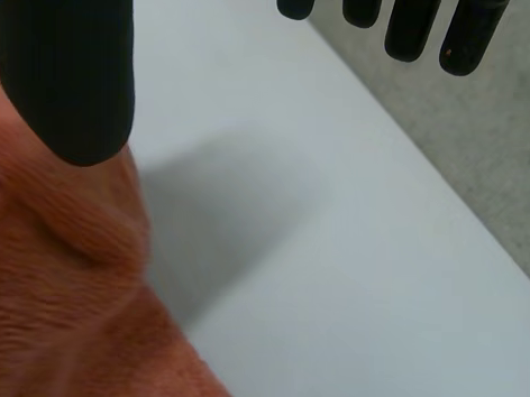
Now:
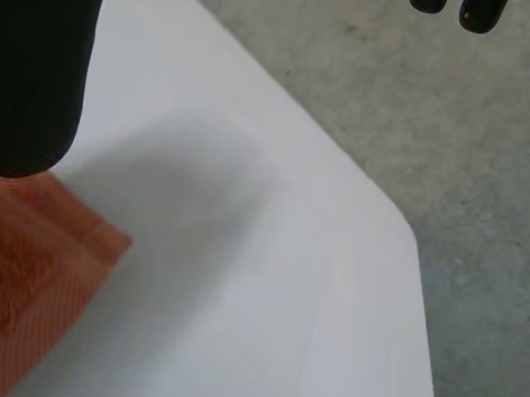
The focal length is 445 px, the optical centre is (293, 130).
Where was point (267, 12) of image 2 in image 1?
[455, 136]
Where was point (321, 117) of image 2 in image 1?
[498, 232]
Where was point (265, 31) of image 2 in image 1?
[451, 152]
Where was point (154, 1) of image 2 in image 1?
[366, 136]
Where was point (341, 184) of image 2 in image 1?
[519, 306]
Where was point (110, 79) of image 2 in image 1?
[356, 233]
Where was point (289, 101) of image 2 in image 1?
[469, 217]
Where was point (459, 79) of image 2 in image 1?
out of view
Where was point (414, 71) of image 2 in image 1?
out of view
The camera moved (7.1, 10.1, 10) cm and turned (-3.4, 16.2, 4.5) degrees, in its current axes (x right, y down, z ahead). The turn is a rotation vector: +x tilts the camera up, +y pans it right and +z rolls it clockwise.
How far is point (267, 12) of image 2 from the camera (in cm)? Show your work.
Match in image 1: (455, 136)
Lens distortion: small
Without the rotation = (455, 136) rotated by (3.4, -16.2, -4.5) degrees = (322, 103)
Shift in y = 103 - 12 = 91 px
Pixels from centre = 103 - 130 = -27 px
Depth = (focal length * move down - pixels from centre * move ahead) / shift = (445 * 10.1 - (-27) * 10) / 91 = (4494.5 - (-270)) / 91 = 4764.5 / 91 = 52.4 cm
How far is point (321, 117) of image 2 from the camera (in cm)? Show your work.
Match in image 1: (498, 232)
Lens distortion: small
Without the rotation = (498, 232) rotated by (3.4, -16.2, -4.5) degrees = (364, 187)
Shift in y = 187 - 117 = 70 px
Pixels from centre = 187 - 130 = 57 px
Depth = (focal length * move down - pixels from centre * move ahead) / shift = (445 * 10.1 - 57 * 10) / 70 = (4494.5 - 570) / 70 = 3924.5 / 70 = 56.1 cm
